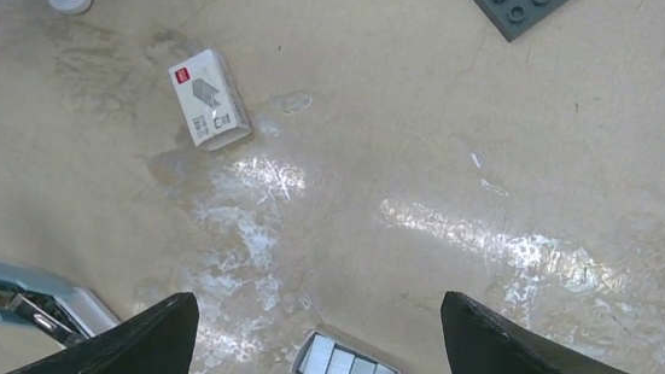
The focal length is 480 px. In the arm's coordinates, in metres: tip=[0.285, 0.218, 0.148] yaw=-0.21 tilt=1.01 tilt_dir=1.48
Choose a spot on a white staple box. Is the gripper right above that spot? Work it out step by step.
White staple box: pixel (213, 97)
Where the gripper would land: (365, 303)
Offset right in the picture ≈ -0.087 m
Offset up in the picture ≈ 0.124 m
Picture right, in the arm's axes = (cos(yaw), sin(yaw)) = (cos(-0.21), sin(-0.21)) = (0.978, -0.208)
Picture up, in the arm's axes = (-sin(yaw), cos(yaw)) = (0.208, 0.978)
Move = offset right × picture right + offset up × picture up = -0.087 × (0.978, -0.208) + 0.124 × (0.208, 0.978) = (-0.059, 0.139) m
New position = tip + move = (0.285, 0.218) + (-0.059, 0.139) = (0.226, 0.357) m
Length of the move = √((-0.059)² + 0.139²) = 0.151 m
Lined up (within 0.02 m)? 0.151 ≥ 0.02, so no
